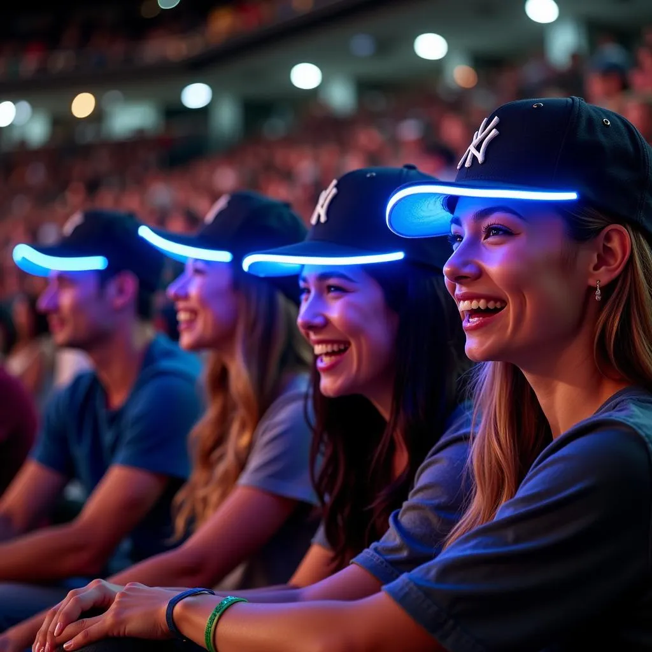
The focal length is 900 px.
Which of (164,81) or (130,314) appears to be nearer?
(130,314)

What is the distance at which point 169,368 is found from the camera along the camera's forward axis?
3156 millimetres

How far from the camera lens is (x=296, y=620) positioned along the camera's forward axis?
1390mm

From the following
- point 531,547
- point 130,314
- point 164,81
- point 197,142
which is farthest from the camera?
point 164,81

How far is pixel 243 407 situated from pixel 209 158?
46.7 ft

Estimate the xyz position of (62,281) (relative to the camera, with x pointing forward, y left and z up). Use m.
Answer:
(3.39, 0.99, 0.17)

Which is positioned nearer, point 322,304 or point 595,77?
point 322,304

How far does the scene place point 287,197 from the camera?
7.16 metres

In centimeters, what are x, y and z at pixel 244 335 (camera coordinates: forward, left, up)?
(277, 25, -3)

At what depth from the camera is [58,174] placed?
1827cm

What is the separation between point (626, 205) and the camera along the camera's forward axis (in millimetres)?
1419

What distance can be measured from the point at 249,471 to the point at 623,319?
51.1 inches

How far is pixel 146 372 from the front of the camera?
3.15 meters

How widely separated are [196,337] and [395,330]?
895 mm

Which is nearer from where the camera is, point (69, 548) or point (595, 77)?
point (69, 548)

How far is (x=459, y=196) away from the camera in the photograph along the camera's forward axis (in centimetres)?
158

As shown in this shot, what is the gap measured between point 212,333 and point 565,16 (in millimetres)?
13975

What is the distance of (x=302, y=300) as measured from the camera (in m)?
2.23

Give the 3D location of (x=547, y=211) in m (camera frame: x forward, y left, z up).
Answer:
(1.43, -0.35, 0.18)

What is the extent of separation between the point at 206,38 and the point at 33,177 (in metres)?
5.61

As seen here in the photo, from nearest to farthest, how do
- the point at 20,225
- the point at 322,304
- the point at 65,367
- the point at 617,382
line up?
the point at 617,382
the point at 322,304
the point at 65,367
the point at 20,225

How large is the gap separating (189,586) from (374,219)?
104 cm

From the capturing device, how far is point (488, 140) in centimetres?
152
